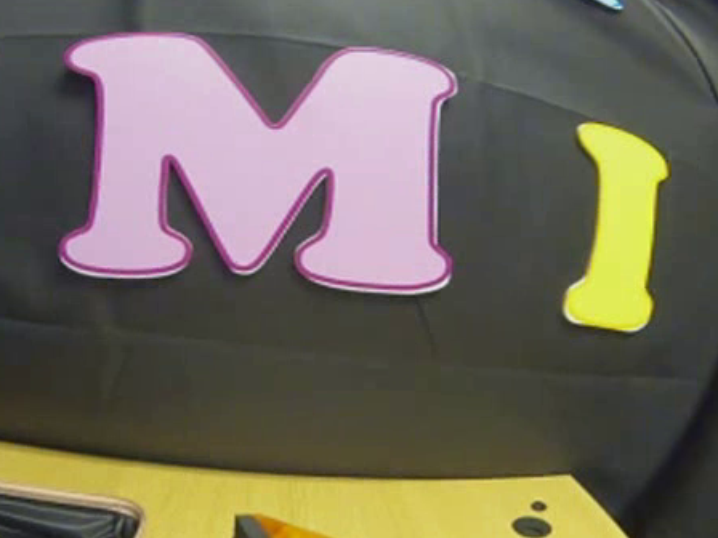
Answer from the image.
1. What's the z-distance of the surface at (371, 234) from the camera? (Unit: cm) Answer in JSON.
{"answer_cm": 49.3}
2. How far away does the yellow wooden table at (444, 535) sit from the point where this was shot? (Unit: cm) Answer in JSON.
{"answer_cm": 52.4}
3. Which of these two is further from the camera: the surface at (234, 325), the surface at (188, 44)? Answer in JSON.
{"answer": "surface at (234, 325)"}
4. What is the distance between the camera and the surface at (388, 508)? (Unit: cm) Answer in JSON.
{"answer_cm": 55.3}
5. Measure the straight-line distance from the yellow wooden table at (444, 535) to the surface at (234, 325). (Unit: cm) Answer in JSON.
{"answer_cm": 40.2}
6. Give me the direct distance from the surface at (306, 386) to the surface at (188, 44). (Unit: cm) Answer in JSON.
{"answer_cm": 42.4}
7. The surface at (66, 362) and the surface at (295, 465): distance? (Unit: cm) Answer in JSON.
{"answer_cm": 32.1}
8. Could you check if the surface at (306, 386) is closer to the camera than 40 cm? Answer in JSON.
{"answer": false}
